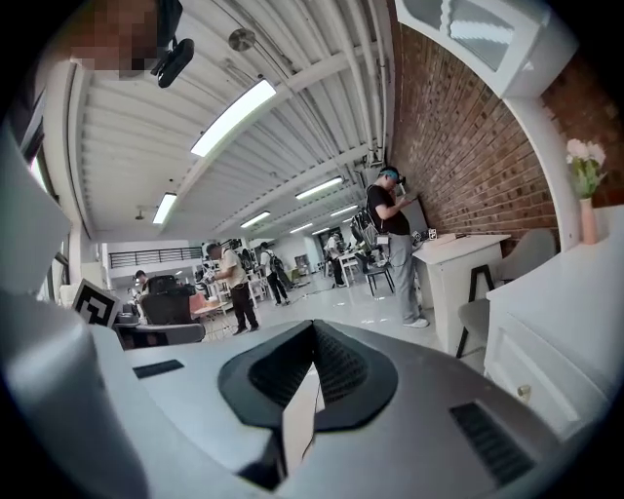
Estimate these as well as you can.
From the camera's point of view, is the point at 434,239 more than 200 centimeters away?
no

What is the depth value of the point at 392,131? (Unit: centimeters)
about 186.3 centimeters

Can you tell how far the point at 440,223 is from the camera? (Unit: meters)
about 1.574 meters

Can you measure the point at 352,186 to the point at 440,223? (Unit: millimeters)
about 2914 millimeters

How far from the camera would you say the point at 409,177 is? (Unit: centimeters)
about 213.5 centimeters

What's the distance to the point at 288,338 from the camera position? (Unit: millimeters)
about 77 millimeters

